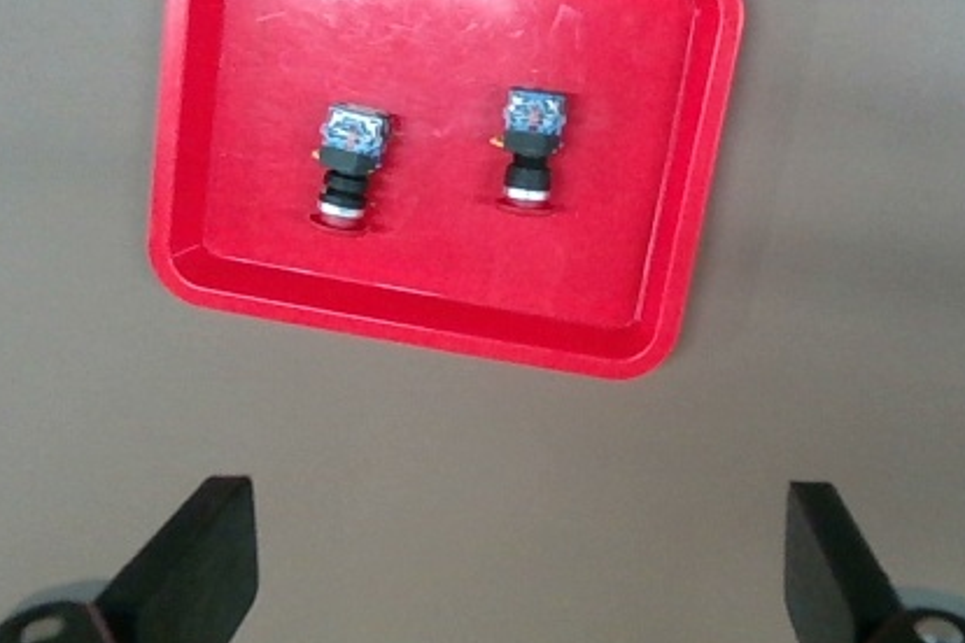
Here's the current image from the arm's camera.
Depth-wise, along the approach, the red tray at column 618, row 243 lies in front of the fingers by 419mm.
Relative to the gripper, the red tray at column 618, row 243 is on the right.
